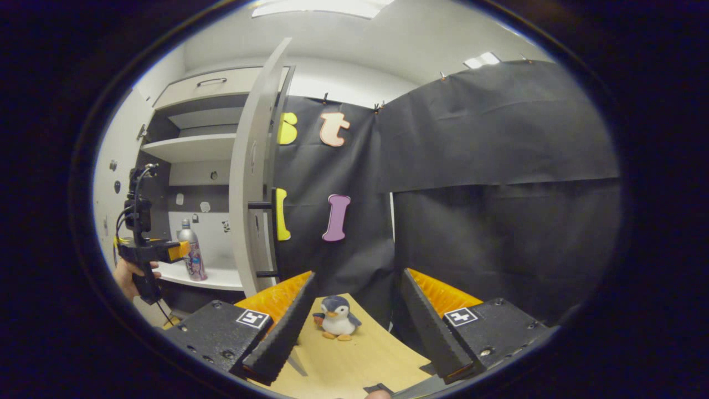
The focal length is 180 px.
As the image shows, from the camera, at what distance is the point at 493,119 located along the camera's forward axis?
0.450 m

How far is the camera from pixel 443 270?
0.710m

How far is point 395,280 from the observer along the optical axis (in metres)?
1.061

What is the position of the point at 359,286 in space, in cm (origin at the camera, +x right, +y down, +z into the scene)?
(2.5, 60.0, 102.0)

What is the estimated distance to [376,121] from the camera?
1.054 m

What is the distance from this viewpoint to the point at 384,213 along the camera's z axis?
3.524 ft

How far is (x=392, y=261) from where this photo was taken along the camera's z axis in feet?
3.523

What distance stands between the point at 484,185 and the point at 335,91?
1.134 metres

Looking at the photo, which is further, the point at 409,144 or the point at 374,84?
the point at 374,84

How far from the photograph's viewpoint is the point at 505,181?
1.527 feet

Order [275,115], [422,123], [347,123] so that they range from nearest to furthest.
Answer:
[275,115]
[422,123]
[347,123]

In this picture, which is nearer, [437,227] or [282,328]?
[282,328]

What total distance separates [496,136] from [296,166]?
93.9 cm

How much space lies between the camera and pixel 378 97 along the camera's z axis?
3.783 ft

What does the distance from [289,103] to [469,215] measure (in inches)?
45.78

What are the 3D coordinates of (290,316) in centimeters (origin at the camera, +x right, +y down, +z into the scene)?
(-3.8, 7.4, 7.7)

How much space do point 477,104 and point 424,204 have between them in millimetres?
591

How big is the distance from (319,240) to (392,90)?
151.1cm

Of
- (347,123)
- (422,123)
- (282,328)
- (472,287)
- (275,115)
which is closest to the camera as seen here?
(282,328)

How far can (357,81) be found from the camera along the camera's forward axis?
1.114 meters

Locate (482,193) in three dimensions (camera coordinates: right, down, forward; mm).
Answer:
(508, -49, 570)

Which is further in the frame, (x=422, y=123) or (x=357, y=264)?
(x=357, y=264)

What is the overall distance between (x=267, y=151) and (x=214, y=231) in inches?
15.70
